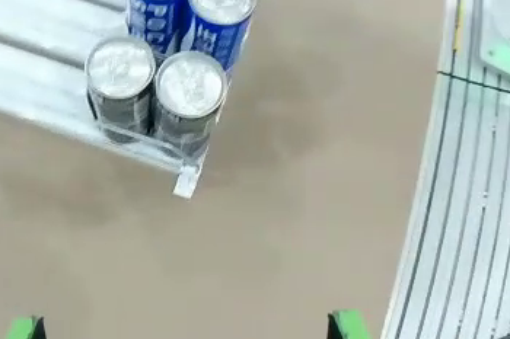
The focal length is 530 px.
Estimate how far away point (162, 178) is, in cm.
48.9
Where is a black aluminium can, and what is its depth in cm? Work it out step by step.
Location: (120, 63)
Edge pixels: (88, 89), (152, 89)
Size in the image = 152 - 88 = 64 px
Physical size: about 4.7 cm
Depth = focal length * physical size / size in the image = 530 * 4.7 / 64 = 38.9 cm
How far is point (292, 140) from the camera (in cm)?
51.1
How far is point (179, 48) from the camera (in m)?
0.473
